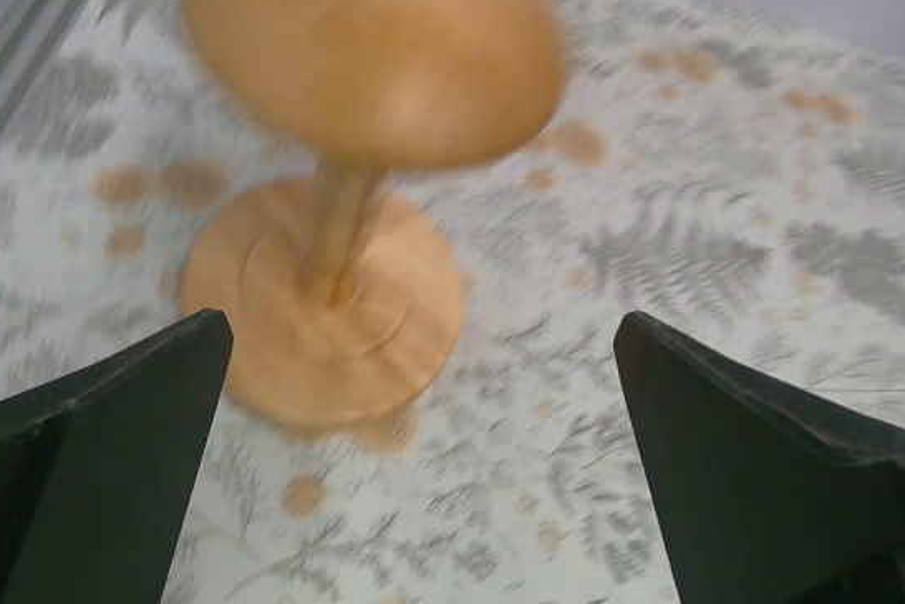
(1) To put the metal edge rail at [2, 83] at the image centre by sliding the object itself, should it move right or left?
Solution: right
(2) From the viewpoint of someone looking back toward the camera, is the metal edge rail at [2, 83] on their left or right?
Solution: right
